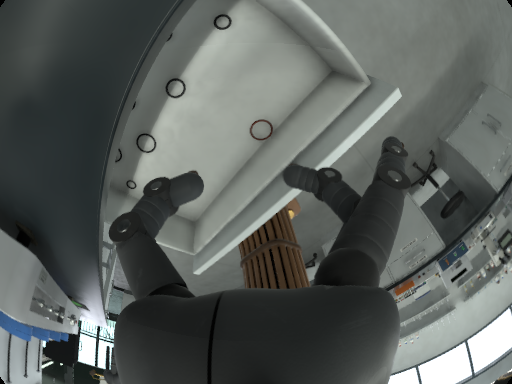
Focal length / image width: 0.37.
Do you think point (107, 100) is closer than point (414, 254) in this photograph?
Yes

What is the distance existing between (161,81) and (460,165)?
219.4 cm

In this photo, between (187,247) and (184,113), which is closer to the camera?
(184,113)

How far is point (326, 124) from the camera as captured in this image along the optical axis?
0.230 meters

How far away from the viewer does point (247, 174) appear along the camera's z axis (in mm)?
342

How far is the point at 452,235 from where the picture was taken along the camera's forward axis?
1.196m

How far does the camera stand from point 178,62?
222 millimetres

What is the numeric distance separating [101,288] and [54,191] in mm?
414

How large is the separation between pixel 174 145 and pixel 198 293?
313.3cm

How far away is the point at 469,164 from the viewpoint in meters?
0.850

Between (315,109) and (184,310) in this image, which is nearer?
(184,310)

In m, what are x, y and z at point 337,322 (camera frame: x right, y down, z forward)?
(0.015, 0.024, 0.027)

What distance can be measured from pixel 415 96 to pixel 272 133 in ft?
4.601

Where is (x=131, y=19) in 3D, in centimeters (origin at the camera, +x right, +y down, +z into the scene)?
(-7.7, -10.7, 6.4)

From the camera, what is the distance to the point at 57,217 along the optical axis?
0.530ft

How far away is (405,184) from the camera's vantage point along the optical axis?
62 mm

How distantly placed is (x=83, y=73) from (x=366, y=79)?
29.5 cm

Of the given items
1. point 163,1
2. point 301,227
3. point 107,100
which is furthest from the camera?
point 301,227

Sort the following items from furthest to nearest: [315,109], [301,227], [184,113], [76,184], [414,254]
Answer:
1. [301,227]
2. [414,254]
3. [184,113]
4. [315,109]
5. [76,184]

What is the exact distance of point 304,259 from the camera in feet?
7.463

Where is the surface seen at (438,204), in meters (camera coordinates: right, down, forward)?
(2.067, 0.142, 1.447)

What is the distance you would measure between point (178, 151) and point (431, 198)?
250.1 centimetres

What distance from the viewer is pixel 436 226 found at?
1395 millimetres
